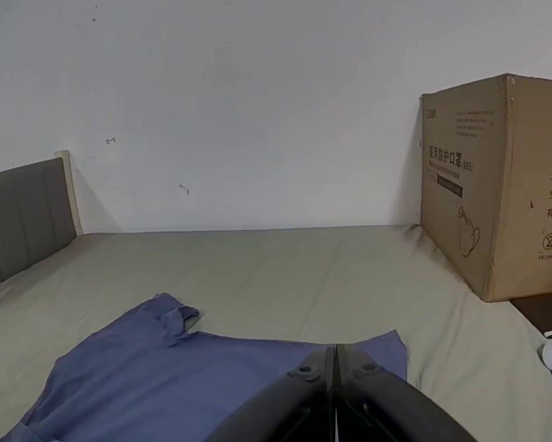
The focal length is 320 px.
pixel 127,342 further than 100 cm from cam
No

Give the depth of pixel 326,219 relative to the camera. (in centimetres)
122.6 cm

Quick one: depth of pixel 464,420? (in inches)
13.2 in

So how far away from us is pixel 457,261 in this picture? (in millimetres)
777 mm

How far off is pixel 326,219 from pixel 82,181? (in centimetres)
111.5 cm

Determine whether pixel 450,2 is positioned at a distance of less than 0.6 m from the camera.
No

